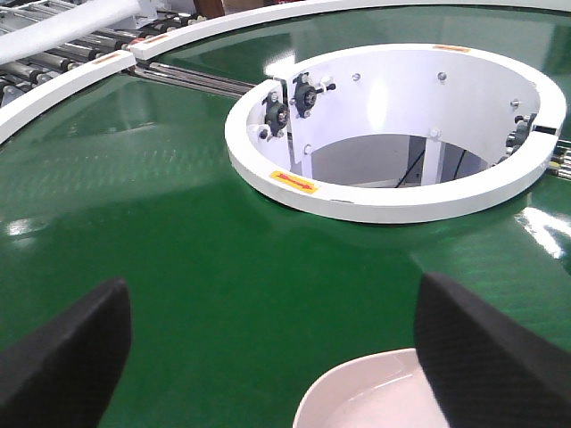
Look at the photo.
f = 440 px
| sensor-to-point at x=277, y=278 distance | 55.1 centimetres |
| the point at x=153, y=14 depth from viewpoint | 179.9 centimetres |
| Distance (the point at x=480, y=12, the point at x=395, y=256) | 110.2 centimetres |
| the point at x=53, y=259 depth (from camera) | 62.8 centimetres |
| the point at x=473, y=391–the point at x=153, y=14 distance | 195.1 centimetres |
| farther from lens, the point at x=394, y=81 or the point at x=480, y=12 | The point at x=480, y=12 |
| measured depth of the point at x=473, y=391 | 9.3 centimetres |
